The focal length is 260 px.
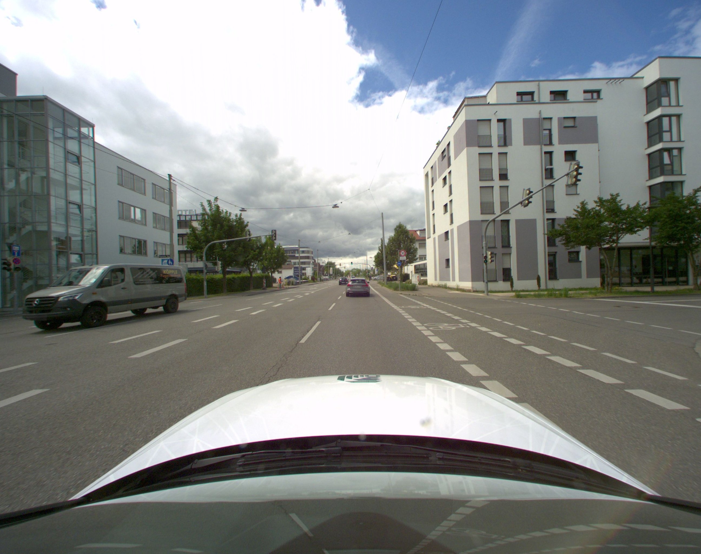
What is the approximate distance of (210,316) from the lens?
10.8 meters

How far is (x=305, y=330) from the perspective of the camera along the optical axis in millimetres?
7555

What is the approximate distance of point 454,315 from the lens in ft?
31.9

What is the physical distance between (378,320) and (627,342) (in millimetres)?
5988

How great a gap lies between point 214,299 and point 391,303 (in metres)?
14.9

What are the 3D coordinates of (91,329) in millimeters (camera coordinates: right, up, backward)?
(-9006, -1806, -8954)

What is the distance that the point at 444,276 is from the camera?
2855 cm

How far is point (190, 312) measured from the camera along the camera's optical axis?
12837 mm

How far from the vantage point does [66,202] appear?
18804mm

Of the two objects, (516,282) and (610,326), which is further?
(516,282)

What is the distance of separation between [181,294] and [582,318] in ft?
59.0

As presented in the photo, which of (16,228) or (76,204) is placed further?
(76,204)

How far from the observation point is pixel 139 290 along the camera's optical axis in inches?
456

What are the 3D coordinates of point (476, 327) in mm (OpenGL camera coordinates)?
(3483, -1472, -7554)

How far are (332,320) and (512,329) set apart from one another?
539 centimetres

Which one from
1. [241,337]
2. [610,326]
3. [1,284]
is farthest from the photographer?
[1,284]

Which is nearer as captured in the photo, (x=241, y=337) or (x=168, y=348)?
(x=168, y=348)

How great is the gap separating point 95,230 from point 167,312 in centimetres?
1463

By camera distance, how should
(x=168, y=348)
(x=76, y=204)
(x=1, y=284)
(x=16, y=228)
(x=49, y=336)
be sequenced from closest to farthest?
1. (x=168, y=348)
2. (x=49, y=336)
3. (x=1, y=284)
4. (x=16, y=228)
5. (x=76, y=204)

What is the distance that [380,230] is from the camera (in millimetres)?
40562

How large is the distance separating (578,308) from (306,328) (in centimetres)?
1100

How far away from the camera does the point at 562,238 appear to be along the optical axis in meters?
18.5

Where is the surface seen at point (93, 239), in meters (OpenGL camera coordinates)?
(-25.17, 3.40, -25.21)
